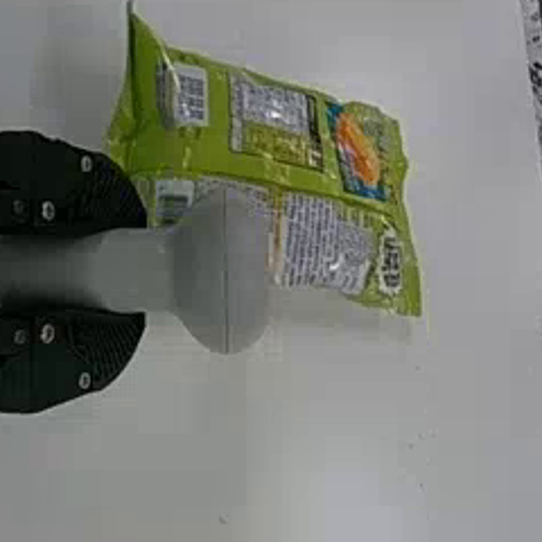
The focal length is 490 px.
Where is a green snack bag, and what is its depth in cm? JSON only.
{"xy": [215, 127], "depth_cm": 28.0}
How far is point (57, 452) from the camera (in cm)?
25.7
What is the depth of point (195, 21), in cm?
36.1
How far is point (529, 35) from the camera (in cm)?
216.9
